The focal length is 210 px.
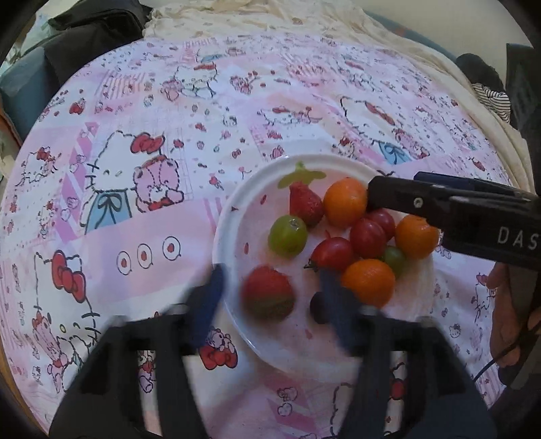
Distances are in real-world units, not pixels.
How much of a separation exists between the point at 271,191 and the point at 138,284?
133 millimetres

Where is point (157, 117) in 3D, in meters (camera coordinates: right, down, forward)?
(-0.139, -0.121, 0.204)

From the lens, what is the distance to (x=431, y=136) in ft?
0.87

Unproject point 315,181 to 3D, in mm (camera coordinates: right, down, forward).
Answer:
(42, -34, 196)

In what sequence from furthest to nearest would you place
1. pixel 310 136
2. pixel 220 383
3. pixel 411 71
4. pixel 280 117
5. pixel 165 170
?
pixel 411 71 > pixel 280 117 > pixel 310 136 > pixel 165 170 > pixel 220 383

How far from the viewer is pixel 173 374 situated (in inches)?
1.68

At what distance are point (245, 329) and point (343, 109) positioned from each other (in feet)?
0.96

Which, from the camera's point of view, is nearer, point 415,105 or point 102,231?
point 102,231

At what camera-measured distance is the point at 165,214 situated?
0.15m

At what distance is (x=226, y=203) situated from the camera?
153 mm

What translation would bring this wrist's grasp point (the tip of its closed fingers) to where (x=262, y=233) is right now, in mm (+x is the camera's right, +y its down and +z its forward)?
(-7, -22, 36)

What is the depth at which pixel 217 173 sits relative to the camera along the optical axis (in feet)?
0.57

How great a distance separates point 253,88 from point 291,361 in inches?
12.73

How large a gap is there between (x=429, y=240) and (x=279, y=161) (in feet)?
0.50

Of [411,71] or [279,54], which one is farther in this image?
[411,71]

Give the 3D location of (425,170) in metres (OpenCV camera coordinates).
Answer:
(0.205, -0.062, 0.218)

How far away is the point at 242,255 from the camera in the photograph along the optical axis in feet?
0.49

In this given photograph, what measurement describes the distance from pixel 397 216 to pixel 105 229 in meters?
0.27

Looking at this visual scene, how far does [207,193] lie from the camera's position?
161 millimetres

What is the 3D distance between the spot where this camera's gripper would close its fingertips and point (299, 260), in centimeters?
4.1

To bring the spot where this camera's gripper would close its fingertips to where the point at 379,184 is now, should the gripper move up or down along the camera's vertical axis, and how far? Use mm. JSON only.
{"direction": "up", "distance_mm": 54}

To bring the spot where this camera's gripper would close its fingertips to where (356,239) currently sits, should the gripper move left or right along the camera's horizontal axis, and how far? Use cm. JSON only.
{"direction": "right", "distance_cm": 6.7}

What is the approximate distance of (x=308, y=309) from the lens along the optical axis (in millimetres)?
146

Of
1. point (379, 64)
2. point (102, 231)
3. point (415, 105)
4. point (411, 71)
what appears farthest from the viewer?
point (411, 71)

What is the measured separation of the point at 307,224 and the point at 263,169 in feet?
0.20

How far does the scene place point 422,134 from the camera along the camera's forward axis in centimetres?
26.1

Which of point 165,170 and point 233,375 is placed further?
point 165,170
